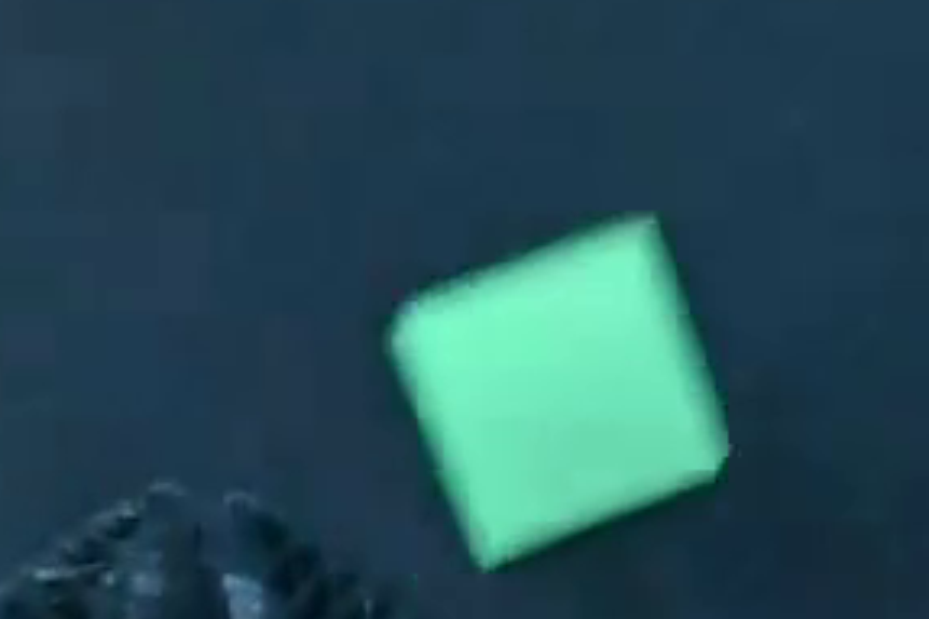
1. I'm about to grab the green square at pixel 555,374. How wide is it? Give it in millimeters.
40 millimeters.
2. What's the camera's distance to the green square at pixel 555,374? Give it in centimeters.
19.8 centimeters.
